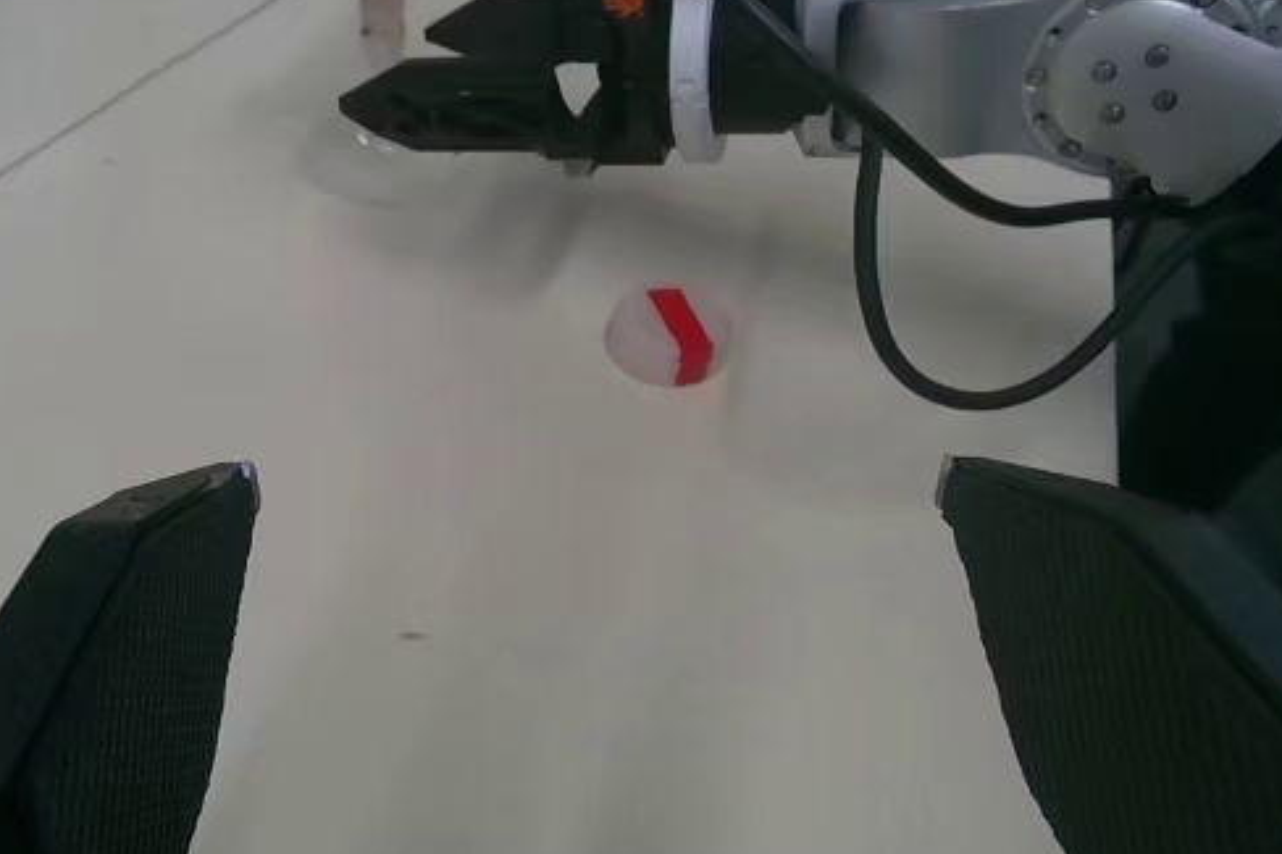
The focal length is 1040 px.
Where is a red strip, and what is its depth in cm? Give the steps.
Location: (671, 306)
Edge pixels: (672, 289), (699, 379)
Size in pixels = sqrt((699 - 672)^2 + (379 - 289)^2) = 94 px
Actual size ≈ 2.9 cm
Distance = focal length * actual size / size in pixels = 1040 * 2.9 / 94 = 32.1 cm
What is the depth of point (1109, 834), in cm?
7.5
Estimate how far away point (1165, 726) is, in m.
0.069
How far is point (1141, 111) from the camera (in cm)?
26.8
